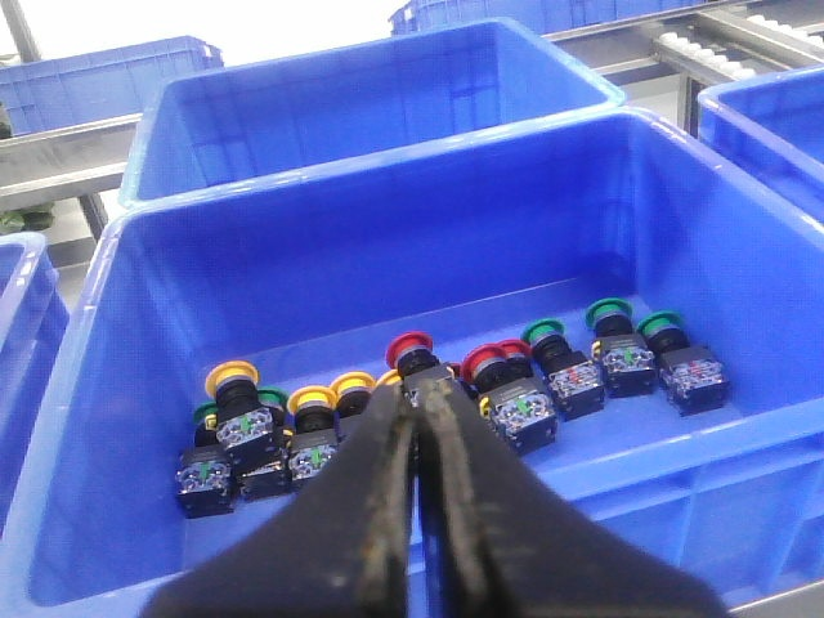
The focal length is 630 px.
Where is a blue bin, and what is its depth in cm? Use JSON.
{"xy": [236, 125], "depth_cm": 76.8}
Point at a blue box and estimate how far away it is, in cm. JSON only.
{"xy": [762, 138], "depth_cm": 44.9}
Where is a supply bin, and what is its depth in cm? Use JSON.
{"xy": [32, 309], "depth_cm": 41.9}
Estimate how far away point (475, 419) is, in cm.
9.9
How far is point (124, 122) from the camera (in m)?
1.06
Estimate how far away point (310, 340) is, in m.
0.57
